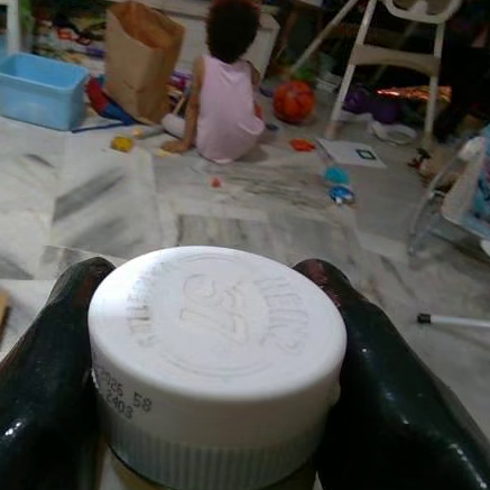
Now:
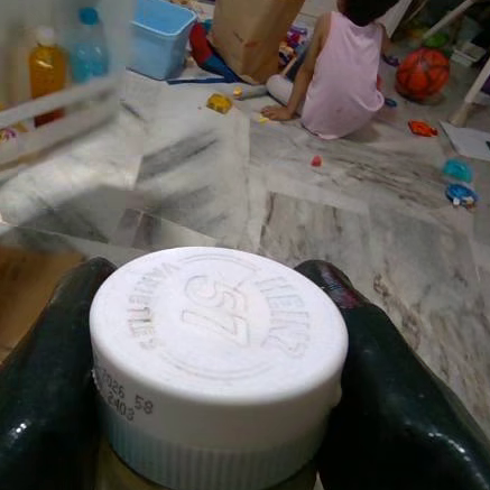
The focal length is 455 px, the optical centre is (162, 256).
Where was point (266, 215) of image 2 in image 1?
[177, 235]
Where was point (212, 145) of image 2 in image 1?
[120, 180]
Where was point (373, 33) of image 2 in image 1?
[242, 68]
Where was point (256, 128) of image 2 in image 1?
[158, 161]
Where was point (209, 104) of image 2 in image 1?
[112, 146]
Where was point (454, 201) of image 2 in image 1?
[337, 200]
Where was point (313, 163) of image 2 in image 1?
[213, 184]
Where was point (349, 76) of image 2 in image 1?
[229, 107]
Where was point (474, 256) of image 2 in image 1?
[361, 243]
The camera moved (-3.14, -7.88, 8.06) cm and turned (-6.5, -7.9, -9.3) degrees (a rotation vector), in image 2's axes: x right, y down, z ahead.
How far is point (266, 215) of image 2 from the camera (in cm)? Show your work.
Same point in image 1: (177, 235)
Lens distortion: small
Without the rotation = (177, 235) rotated by (6.5, 7.9, 9.3) degrees = (248, 190)
Parallax in y = 190 - 215 = -25 px
Pixels from centre = 190 - 256 = -66 px
Depth = (focal length * move down - pixels from centre * move ahead) / parallax = (455 * (-7.88) - (-66) * 8.06) / (-25) = (-3585.4 - (-531.96)) / (-25) = -3053.44 / (-25) = 122.1 cm
